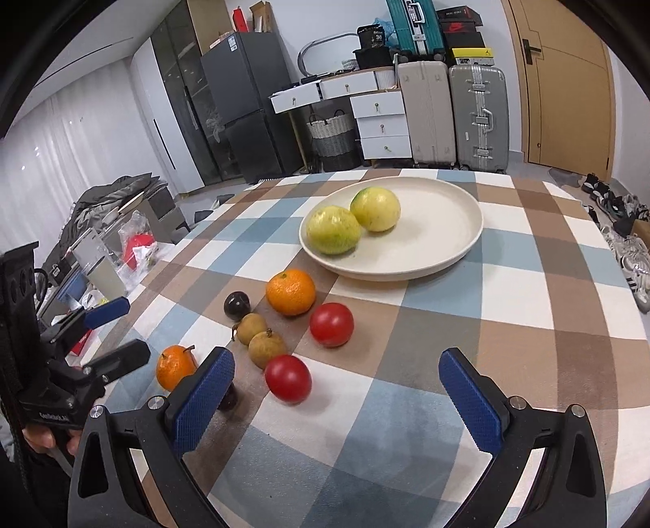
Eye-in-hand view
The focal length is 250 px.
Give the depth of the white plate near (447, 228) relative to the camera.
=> 24.4 centimetres.
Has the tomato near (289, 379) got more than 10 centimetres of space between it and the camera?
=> Yes.
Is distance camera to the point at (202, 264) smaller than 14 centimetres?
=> No.
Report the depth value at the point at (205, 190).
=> 267.6 centimetres.
